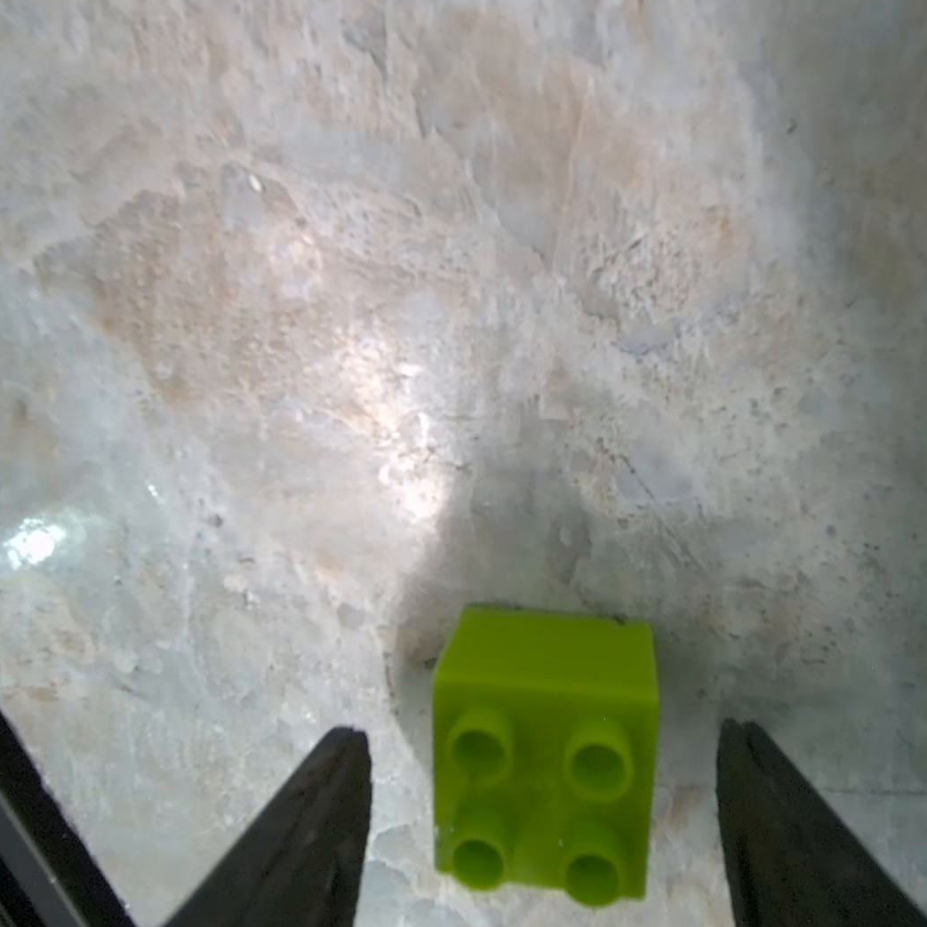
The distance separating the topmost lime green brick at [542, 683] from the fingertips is 0.02 m.
